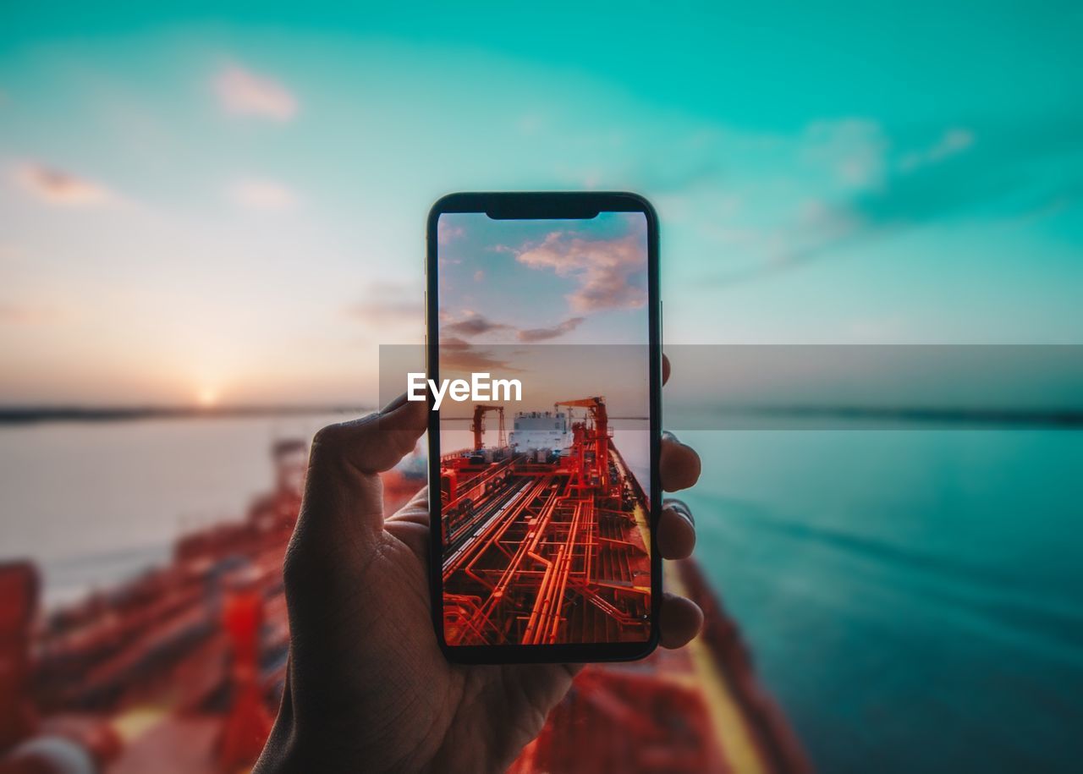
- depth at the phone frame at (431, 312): 16.5 centimeters
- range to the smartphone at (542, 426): 17.0 centimeters
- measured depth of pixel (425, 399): 16.7 centimeters
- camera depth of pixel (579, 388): 16.9 centimeters
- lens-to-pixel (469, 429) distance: 16.9 centimeters
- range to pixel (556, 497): 17.6 centimeters
